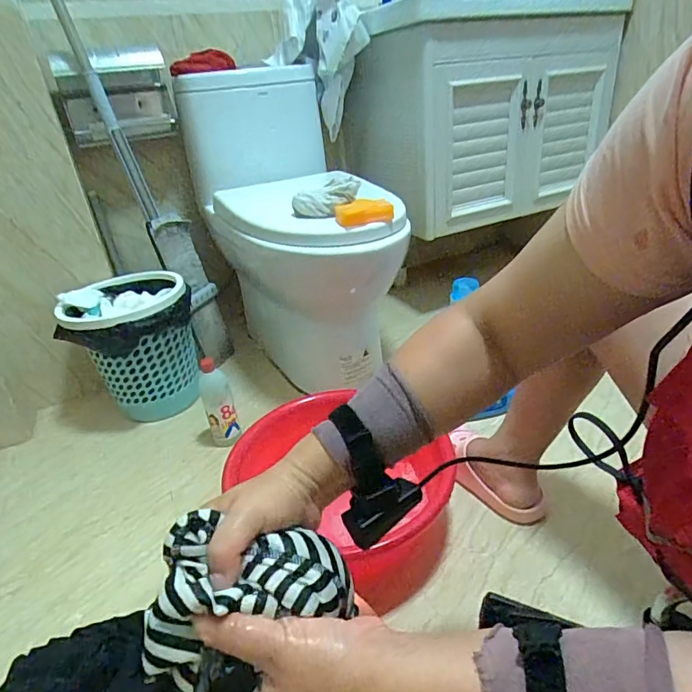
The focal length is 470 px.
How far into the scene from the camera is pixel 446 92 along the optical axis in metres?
1.086

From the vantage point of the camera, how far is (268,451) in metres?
0.864

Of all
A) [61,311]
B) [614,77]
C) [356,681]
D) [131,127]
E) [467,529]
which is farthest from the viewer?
[614,77]

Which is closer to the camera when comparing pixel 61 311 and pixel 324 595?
pixel 324 595

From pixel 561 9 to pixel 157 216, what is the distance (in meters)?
1.134

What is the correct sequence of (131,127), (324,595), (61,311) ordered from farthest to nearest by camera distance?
(131,127) > (61,311) > (324,595)

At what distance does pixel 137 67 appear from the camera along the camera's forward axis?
103.6 cm

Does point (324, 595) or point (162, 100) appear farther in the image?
point (162, 100)

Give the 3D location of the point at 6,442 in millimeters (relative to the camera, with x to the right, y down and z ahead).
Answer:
(-755, 214, 1051)

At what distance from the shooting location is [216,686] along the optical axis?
299 mm

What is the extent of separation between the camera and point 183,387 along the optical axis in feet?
3.545

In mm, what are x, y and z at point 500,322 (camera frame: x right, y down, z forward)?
(132, -20, 405)

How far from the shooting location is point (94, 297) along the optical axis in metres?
1.040

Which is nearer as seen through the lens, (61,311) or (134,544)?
(134,544)

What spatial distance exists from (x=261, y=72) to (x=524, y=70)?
649mm

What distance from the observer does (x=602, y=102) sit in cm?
130.2

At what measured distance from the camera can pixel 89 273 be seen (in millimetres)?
1120

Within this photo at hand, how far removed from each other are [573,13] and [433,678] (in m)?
1.490

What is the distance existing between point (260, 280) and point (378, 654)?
98.8 centimetres

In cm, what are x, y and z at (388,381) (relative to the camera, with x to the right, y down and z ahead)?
(3.7, 3.1, 40.7)

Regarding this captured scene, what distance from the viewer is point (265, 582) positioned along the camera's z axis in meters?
0.323

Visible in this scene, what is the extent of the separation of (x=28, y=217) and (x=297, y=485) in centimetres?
97.1

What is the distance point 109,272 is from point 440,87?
88.9 cm
